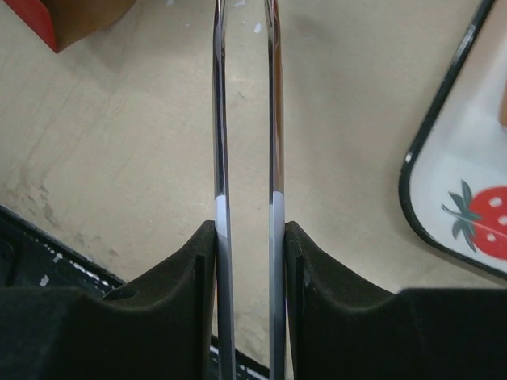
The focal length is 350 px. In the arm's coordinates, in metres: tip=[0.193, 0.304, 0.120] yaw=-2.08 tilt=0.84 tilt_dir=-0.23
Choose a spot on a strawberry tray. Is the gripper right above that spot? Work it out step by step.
Strawberry tray: at (494, 188)
Spot straight below the gripper: (297, 198)
Offset right in the picture ≈ 0.124 m
Offset up in the picture ≈ 0.011 m
Picture right, in the arm's axes = (cos(yaw), sin(yaw)) = (cos(-2.08), sin(-2.08)) = (-0.487, -0.873)
Picture up, in the arm's axes = (-sin(yaw), cos(yaw)) = (0.873, -0.487)
Move = offset right · picture right + offset up · picture up = 0.124 · (-0.487, -0.873) + 0.011 · (0.873, -0.487) = (-0.051, -0.114) m
Target = tip + move = (0.193, 0.304) + (-0.051, -0.114) = (0.142, 0.190) m
Distance to move = √((-0.051)² + (-0.114)²) = 0.125 m
Lined up (within 0.02 m)? 0.125 ≥ 0.02, so no
